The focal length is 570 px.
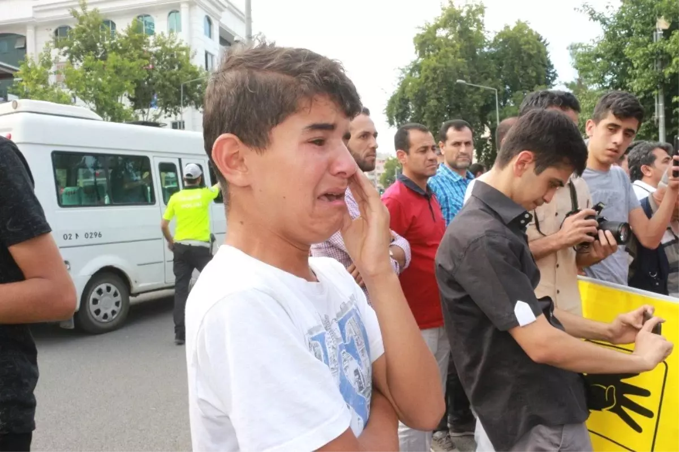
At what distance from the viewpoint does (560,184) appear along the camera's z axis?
87.7 inches

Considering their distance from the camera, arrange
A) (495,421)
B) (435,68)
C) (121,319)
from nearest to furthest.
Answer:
1. (495,421)
2. (121,319)
3. (435,68)

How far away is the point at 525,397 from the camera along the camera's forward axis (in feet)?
6.79

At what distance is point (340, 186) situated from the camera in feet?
3.94

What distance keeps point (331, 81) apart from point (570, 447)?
1641 millimetres

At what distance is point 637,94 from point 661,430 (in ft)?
58.9

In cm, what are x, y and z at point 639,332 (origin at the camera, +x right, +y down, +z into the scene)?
(114, 40, 216)

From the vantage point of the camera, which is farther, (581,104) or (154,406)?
(581,104)

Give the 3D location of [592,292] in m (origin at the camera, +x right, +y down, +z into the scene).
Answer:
(1.40, 0.37, 3.15)

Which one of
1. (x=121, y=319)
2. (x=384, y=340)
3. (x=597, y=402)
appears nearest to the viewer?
(x=384, y=340)

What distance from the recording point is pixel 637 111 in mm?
3584

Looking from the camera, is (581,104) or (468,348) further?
(581,104)

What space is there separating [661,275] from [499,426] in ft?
8.19

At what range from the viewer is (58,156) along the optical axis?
22.1ft

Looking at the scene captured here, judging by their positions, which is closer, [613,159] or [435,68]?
[613,159]

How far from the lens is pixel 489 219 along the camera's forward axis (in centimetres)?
208

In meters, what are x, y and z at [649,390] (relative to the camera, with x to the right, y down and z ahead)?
(1.48, 0.78, 2.72)

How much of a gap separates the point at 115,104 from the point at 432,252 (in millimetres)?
20948

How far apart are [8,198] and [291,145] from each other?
0.88m

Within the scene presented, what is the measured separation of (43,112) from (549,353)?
6600mm

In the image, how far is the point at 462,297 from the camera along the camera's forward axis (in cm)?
212

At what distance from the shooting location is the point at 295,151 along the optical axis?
114 centimetres

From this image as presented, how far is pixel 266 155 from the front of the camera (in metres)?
1.15
